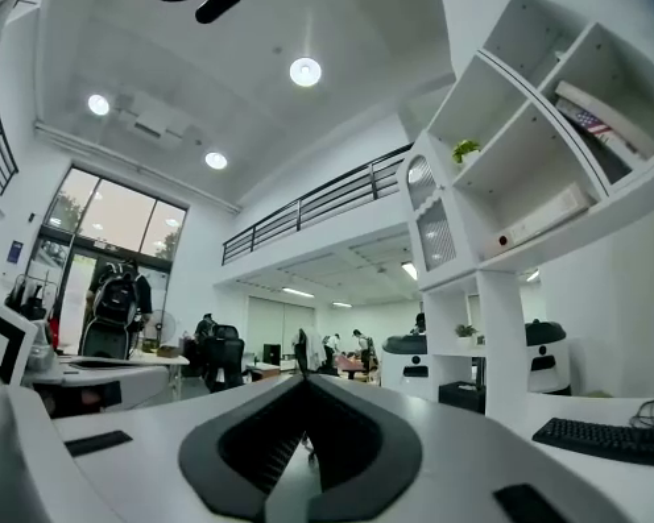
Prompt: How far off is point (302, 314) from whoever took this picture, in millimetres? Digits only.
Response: 6244

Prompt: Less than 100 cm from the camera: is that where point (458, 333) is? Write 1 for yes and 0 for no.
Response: 1

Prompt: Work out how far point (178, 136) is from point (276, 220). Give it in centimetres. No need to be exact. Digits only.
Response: 313

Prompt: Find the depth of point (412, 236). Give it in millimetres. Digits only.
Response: 917

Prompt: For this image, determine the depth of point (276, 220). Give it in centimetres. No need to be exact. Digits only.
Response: 424

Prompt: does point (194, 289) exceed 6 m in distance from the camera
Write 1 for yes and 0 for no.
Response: 0

